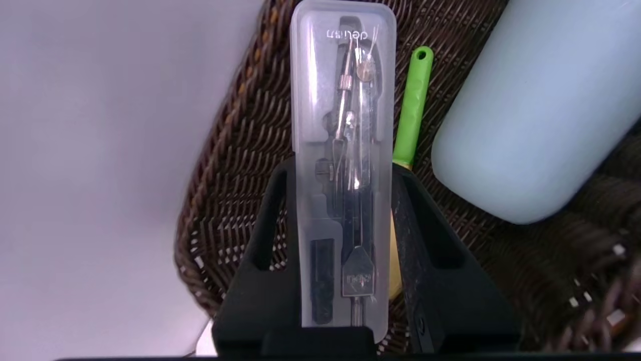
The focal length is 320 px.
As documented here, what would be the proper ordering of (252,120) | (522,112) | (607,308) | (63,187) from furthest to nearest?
1. (252,120)
2. (63,187)
3. (522,112)
4. (607,308)

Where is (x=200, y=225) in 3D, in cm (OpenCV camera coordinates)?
(-8.1, 2.9, 21.6)

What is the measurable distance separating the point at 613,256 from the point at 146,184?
8.62 inches

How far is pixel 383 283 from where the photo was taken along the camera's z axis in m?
0.122

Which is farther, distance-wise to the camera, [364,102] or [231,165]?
[231,165]

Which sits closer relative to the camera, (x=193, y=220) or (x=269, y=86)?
(x=269, y=86)

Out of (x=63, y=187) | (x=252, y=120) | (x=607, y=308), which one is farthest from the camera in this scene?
(x=252, y=120)

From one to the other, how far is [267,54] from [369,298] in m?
0.131

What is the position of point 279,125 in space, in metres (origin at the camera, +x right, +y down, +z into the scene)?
(-0.026, -0.037, 0.210)

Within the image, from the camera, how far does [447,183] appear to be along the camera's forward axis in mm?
156

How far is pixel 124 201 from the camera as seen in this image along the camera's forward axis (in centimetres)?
18.6

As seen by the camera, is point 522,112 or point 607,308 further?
point 522,112

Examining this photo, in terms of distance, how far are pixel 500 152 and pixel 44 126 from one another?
7.49 inches

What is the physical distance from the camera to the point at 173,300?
11.57 inches

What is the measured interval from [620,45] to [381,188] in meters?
0.096

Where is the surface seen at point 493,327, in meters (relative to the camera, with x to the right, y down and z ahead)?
(0.035, 0.029, 0.064)

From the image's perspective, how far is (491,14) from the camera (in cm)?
19.6

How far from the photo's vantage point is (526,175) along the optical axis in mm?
130

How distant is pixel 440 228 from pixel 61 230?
0.190 meters

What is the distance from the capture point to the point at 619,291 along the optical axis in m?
0.103

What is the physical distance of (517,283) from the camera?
0.494 feet

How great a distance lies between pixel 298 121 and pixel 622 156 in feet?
0.452

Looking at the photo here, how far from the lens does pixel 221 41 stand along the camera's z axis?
0.165 meters
